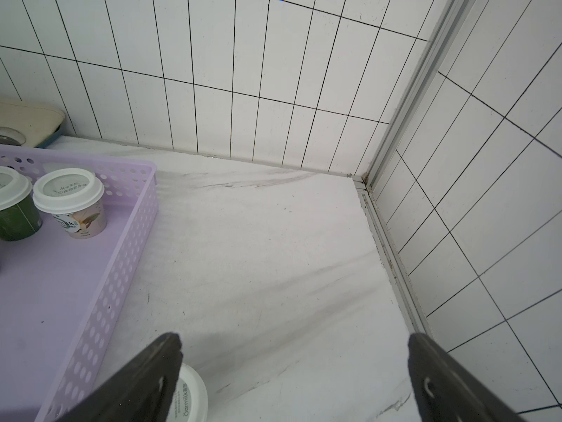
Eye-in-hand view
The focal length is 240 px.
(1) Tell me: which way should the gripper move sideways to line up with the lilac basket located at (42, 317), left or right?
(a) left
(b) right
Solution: a
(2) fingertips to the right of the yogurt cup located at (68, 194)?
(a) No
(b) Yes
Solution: b
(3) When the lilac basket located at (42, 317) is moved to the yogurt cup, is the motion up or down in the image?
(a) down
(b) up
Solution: b
